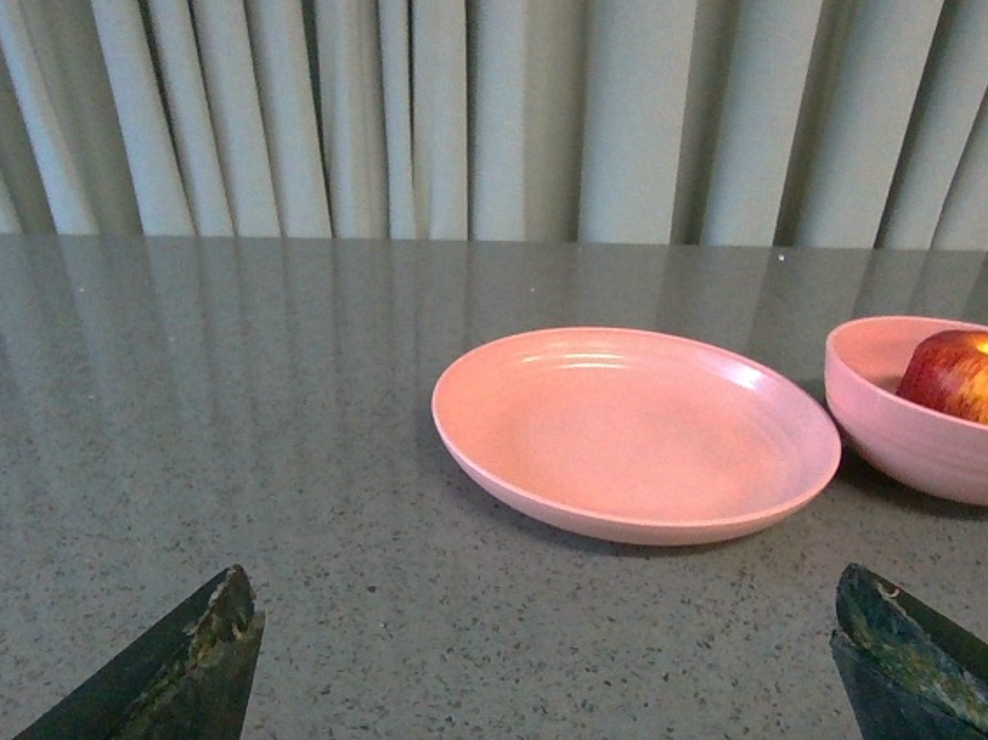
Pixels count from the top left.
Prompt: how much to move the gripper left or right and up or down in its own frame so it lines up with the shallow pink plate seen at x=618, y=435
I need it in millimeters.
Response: 70 mm to the right and 116 mm down

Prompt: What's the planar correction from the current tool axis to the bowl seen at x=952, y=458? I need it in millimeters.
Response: 190 mm to the right and 83 mm down

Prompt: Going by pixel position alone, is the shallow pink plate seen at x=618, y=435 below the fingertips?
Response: no

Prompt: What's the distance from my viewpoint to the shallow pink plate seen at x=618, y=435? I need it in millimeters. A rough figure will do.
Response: 365 mm

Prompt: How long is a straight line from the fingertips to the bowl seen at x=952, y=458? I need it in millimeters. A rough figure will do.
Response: 263 mm

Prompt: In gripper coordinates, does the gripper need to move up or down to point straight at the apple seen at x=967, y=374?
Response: down

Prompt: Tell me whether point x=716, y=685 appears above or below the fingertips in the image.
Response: below

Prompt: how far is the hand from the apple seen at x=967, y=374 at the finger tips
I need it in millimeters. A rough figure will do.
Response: 304 mm

